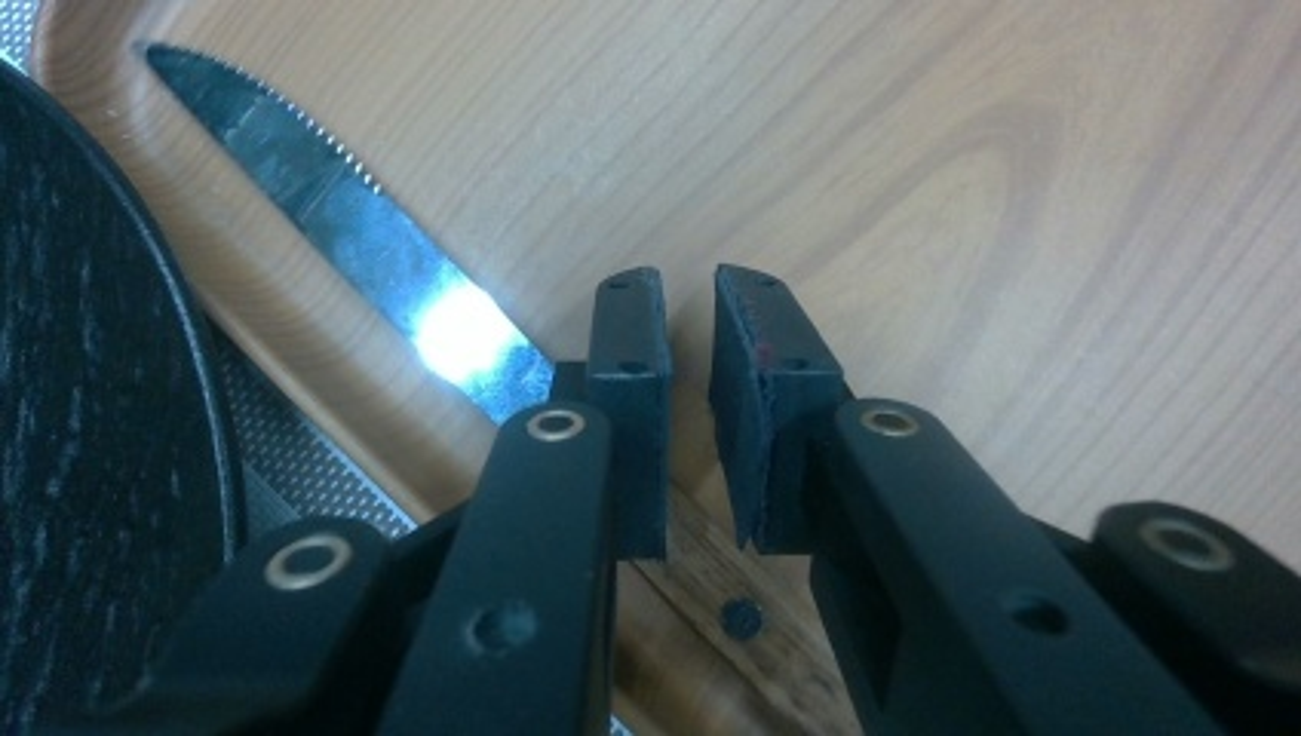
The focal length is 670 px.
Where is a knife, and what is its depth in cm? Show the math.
Pixel: (360, 234)
Opposite edges: (318, 250), (379, 190)
Size in the image = √((379 - 318)² + (250 - 190)²) = 86 px
True size ≈ 1.9 cm
Depth = focal length · true size / size in the image = 670 · 1.9 / 86 = 14.8 cm
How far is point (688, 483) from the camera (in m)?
0.135
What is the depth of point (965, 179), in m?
0.138
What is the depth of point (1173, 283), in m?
0.133
